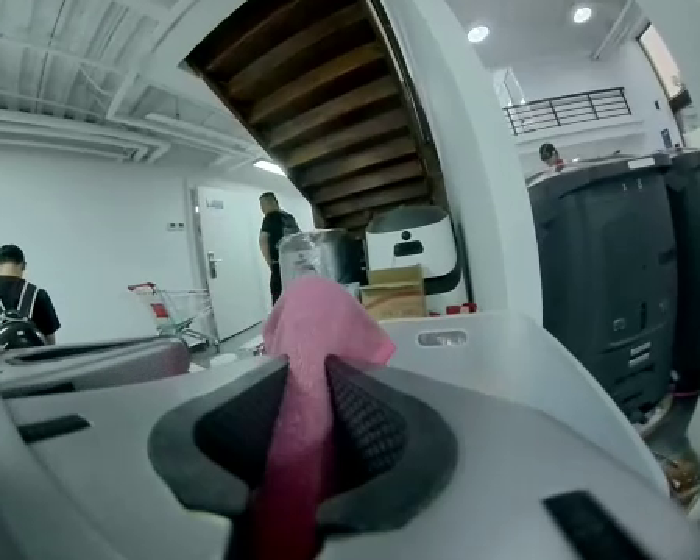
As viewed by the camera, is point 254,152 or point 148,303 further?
point 254,152

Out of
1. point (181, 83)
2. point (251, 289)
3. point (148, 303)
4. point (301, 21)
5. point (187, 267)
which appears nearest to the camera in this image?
point (301, 21)

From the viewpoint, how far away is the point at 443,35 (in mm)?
466

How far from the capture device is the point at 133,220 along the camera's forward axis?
169.1cm

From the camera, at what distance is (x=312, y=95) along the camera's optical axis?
140.4 cm

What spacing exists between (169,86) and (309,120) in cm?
113.4

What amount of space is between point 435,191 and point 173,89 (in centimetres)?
246.2

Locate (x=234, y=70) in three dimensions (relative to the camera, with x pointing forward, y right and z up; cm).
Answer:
(117.4, -80.6, 151.8)

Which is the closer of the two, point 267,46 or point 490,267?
point 490,267

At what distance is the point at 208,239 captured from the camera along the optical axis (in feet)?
8.322

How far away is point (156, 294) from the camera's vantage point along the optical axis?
5.505ft

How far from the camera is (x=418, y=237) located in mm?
1285

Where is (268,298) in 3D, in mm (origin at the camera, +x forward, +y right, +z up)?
(3532, -1245, -313)

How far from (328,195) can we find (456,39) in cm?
199.9

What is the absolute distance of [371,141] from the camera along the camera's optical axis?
5.955 feet

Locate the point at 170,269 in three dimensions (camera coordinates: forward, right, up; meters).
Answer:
(2.100, -1.910, 0.058)

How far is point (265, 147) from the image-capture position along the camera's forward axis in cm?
173.1

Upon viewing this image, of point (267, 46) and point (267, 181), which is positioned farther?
point (267, 181)

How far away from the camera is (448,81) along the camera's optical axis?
0.580 metres

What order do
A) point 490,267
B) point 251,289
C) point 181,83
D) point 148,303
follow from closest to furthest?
1. point 490,267
2. point 181,83
3. point 148,303
4. point 251,289

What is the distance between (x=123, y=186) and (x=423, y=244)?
8.946 feet

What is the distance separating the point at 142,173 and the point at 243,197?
1532mm

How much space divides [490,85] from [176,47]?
1688mm
